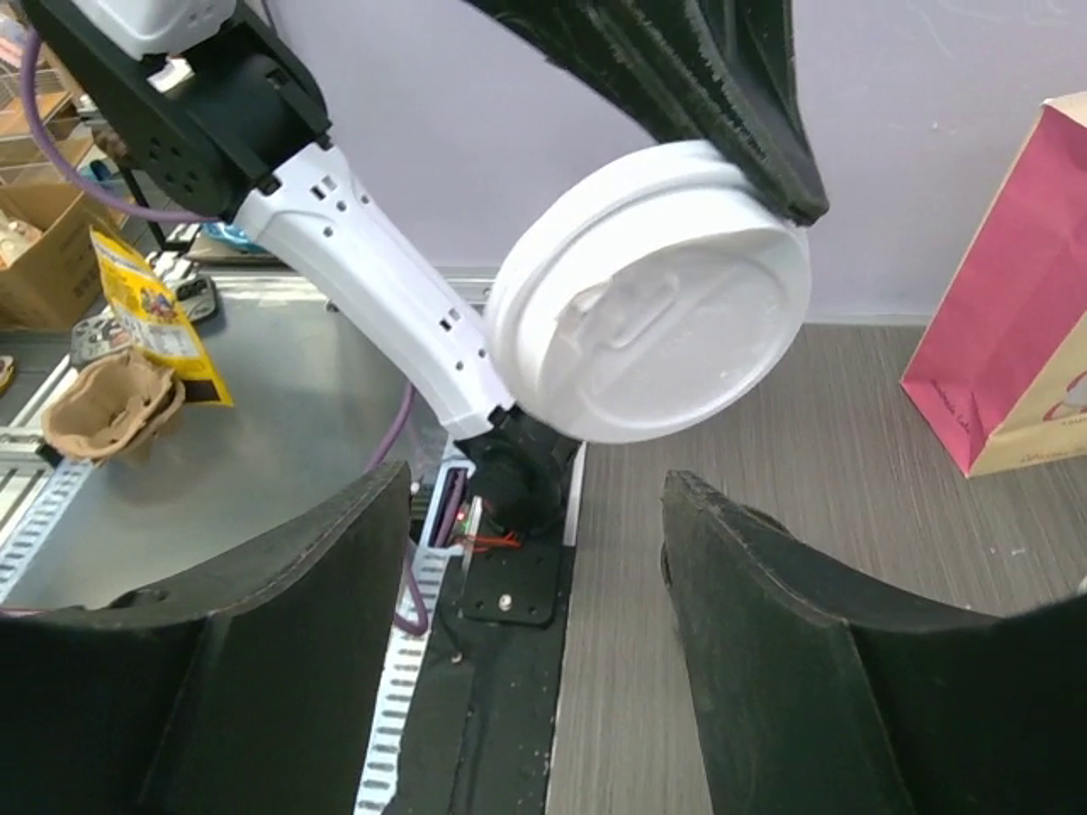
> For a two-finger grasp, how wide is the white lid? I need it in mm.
76 mm
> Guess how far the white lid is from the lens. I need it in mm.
156 mm
